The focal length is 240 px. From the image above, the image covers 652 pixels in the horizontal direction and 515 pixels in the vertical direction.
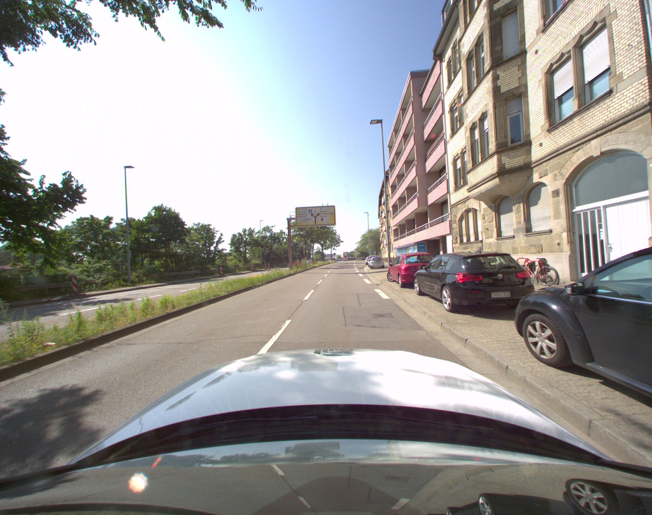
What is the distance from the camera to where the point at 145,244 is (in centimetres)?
2552

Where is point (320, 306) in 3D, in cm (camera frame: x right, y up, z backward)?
(-34, -162, -796)

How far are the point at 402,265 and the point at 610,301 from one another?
8327mm

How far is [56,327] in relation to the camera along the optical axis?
4.76 metres

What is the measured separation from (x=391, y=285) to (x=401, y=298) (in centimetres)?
317

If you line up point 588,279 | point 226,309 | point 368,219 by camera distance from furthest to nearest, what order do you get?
point 368,219 → point 226,309 → point 588,279

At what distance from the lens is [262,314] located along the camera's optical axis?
700cm

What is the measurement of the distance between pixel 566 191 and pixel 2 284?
26336 mm

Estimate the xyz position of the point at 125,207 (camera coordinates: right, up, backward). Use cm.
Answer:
(-1745, 410, -2079)

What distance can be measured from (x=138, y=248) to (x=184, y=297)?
70.2ft

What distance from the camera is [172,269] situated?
103ft

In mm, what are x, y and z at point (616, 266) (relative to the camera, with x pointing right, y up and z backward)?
(2805, -100, -2389)

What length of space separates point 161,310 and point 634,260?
30.4 feet

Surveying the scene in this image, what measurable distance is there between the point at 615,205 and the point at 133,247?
33.9 m

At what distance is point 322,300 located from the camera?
8.82m

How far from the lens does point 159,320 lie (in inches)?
256

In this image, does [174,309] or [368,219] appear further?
[368,219]

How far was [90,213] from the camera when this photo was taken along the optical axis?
23.5 metres

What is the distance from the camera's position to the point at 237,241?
45.7 meters

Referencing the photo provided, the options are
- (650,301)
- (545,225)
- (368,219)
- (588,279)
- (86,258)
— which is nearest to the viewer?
(650,301)

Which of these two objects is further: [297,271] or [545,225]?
[297,271]

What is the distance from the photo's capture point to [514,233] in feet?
34.4
